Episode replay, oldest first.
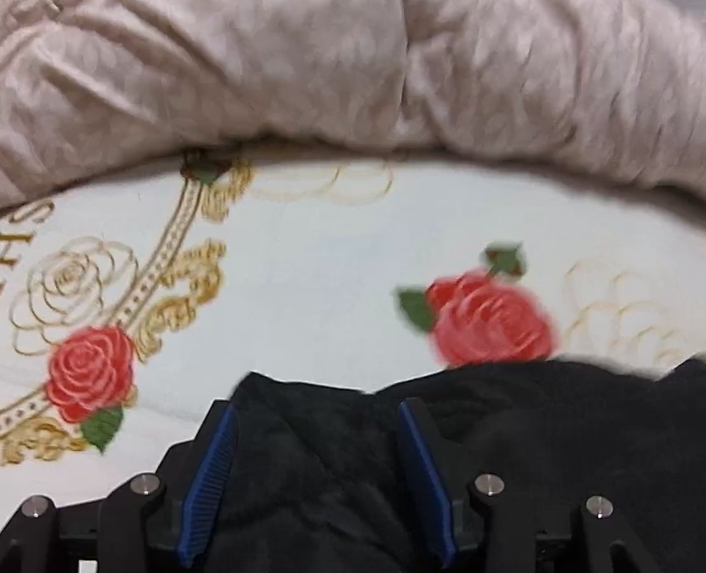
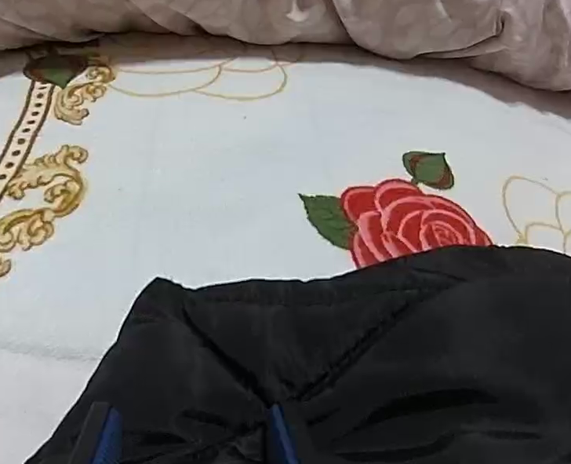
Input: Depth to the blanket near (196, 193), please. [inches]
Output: 9.2 in
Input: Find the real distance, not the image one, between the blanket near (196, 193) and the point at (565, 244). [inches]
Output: 8.8 in
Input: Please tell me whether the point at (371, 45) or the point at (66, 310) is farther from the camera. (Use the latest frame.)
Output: the point at (371, 45)
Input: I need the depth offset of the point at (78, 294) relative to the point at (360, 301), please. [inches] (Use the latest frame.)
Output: 1.5 in
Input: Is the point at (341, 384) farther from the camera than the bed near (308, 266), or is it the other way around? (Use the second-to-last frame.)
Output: the bed near (308, 266)
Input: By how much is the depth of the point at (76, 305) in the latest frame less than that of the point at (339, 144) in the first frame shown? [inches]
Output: 6.9 in
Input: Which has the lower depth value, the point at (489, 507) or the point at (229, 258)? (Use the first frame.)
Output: the point at (489, 507)
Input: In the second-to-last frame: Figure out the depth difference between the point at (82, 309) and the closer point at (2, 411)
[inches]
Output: 2.3 in
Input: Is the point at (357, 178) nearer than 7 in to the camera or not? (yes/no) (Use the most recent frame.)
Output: no
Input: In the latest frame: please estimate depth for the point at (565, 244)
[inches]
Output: 10.6 in
